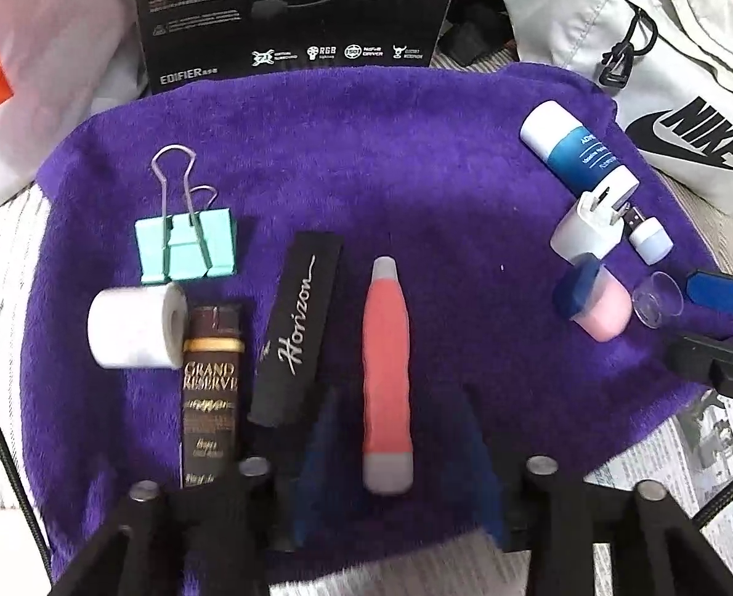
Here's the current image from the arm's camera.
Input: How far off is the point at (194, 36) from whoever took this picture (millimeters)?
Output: 177
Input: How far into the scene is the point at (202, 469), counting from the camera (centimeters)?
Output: 10.5
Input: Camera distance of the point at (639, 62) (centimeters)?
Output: 17.0
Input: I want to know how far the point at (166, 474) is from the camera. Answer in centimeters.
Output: 11.0
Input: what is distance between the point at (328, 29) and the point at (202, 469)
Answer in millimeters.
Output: 253
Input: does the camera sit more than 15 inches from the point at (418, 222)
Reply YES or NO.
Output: NO.
